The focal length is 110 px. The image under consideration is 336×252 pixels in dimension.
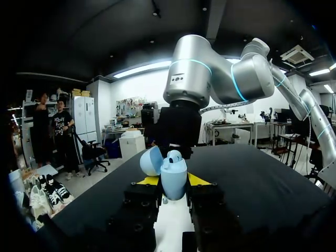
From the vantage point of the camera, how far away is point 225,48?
221.7cm

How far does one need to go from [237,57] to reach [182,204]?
348.4cm

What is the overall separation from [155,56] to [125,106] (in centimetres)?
182.1

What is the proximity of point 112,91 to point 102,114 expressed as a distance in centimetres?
96.1

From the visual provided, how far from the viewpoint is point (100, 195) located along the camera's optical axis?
8.71 inches

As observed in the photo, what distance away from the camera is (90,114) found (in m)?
2.609

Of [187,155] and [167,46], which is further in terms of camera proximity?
[167,46]

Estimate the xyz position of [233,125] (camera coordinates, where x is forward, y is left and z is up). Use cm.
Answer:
(201.7, -115.9, 13.1)

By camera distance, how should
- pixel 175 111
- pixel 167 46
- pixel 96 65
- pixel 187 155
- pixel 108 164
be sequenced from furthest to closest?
pixel 96 65 → pixel 167 46 → pixel 108 164 → pixel 187 155 → pixel 175 111

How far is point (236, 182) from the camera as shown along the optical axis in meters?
0.263

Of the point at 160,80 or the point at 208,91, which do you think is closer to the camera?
the point at 208,91

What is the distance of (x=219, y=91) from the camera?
0.748 ft

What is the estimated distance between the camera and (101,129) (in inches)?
116.29

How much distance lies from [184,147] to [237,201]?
0.591ft

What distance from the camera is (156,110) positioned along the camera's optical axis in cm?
280.8

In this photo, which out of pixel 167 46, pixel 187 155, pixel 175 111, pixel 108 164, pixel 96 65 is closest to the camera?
pixel 175 111

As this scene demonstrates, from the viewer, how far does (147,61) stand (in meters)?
2.598

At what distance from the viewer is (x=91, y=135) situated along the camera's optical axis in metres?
2.627

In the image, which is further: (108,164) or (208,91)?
(108,164)

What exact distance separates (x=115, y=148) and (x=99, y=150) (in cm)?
68.7

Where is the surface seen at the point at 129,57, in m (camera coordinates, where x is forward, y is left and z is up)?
(2.605, 1.408, 2.261)

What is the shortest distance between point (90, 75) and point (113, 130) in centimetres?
225.5

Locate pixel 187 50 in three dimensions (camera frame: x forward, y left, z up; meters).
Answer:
(0.191, -0.026, 0.178)
